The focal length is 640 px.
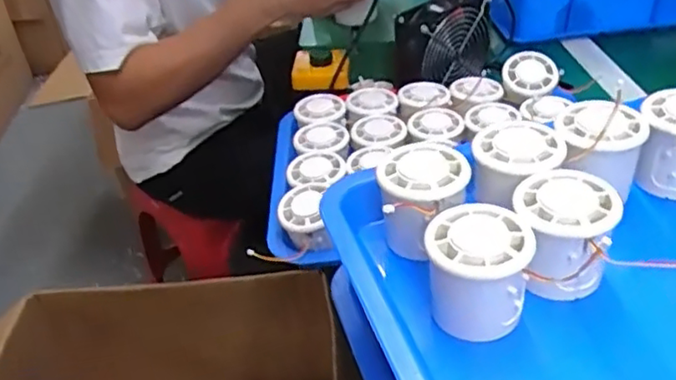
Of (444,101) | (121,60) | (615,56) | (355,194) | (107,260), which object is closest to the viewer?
(355,194)

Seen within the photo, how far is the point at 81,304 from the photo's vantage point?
1027mm

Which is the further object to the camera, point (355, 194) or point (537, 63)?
point (537, 63)

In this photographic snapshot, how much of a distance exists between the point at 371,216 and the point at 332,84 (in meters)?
0.377

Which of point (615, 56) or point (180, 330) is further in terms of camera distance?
point (180, 330)

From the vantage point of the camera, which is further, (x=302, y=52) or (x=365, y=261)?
(x=302, y=52)

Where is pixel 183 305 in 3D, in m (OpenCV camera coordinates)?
(-0.257, 0.192, 1.053)

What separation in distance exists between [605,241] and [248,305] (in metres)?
0.801

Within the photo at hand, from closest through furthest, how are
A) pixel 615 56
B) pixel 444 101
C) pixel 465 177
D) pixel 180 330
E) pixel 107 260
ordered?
pixel 465 177 → pixel 444 101 → pixel 615 56 → pixel 180 330 → pixel 107 260

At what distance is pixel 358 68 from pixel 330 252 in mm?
364

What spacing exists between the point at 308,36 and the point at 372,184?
512 millimetres

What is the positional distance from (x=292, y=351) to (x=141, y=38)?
0.592 m

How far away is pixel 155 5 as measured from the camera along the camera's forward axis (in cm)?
83.6

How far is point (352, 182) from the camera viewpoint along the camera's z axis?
433mm

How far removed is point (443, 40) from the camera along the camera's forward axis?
75.4 cm

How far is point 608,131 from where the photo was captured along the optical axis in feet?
1.333

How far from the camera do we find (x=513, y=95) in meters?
0.695

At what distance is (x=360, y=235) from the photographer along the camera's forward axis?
0.442 metres

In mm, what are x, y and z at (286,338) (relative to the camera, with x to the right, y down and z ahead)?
(-91, 261, 1109)

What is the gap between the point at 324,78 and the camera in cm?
79.2

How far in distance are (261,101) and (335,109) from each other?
1.437 ft

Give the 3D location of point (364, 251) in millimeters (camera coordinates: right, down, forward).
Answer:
(19, 44, 447)

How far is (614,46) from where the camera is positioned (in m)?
0.954
